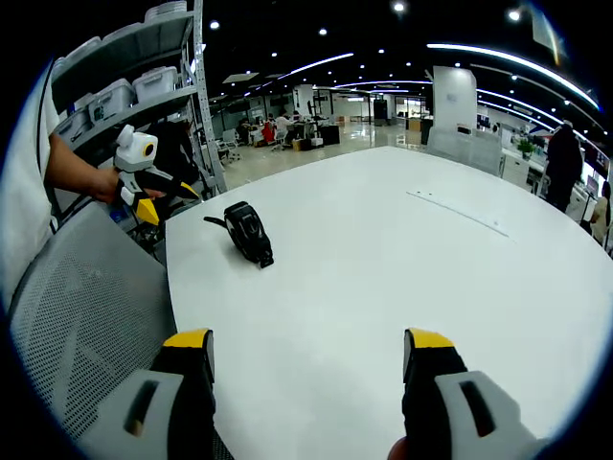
**Does the tape measure @ [250, 231] lie beyond 440 mm of the camera? Answer in JSON.**
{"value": false}

**Does the surface at [306, 68] lie beyond 10000 mm of the camera? Answer in JSON.**
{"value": false}

**Does the surface at [199, 107] lie beyond 2000 mm of the camera? Answer in JSON.**
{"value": false}

**Does the surface at [272, 344] lie beyond 300 mm of the camera? Answer in JSON.**
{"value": false}

